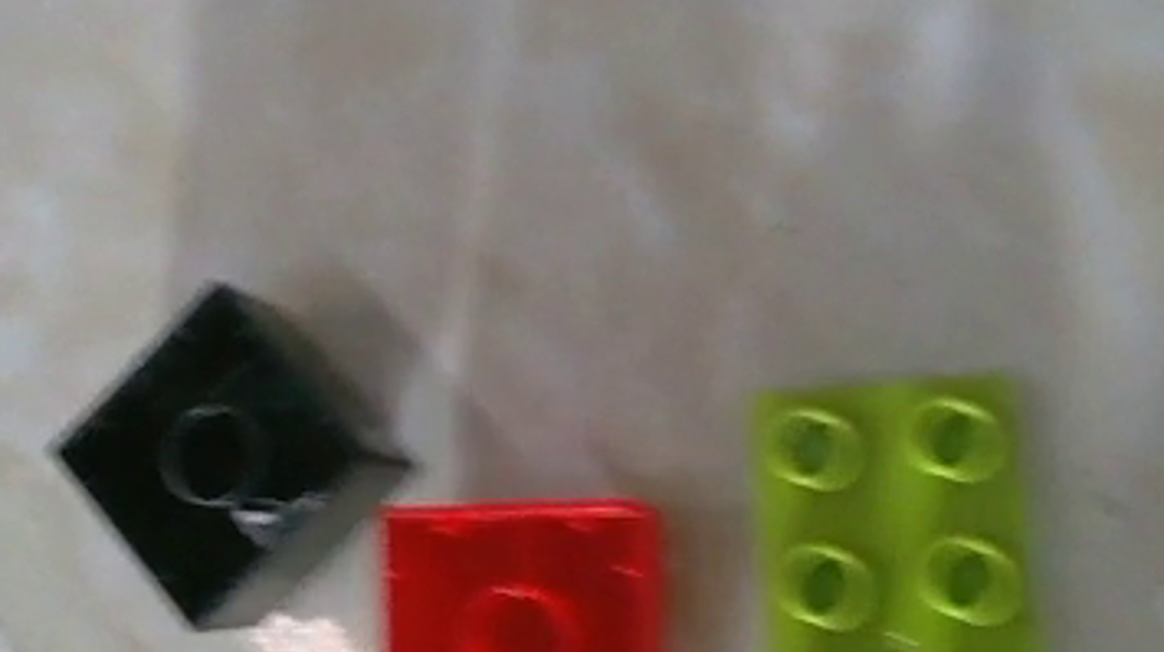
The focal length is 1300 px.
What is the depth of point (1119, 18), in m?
0.165
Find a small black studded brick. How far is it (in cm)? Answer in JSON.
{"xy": [231, 457], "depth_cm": 16.2}
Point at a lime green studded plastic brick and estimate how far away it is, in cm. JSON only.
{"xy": [893, 548], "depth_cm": 15.0}
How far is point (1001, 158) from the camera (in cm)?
16.6
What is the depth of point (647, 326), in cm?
17.3
